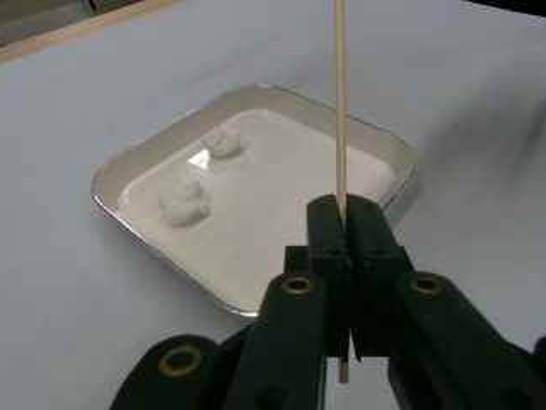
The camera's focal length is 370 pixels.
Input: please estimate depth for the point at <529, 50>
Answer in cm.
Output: 34.0 centimetres or so.
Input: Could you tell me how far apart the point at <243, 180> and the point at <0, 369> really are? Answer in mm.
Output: approx 147 millimetres
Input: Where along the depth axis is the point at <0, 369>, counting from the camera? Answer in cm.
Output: The depth is 16.7 centimetres.
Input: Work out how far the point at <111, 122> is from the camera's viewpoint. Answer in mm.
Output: It's roughly 291 millimetres from the lens.
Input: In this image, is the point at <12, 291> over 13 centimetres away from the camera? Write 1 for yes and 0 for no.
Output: 1
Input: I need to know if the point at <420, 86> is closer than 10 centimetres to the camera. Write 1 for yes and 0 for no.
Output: 0
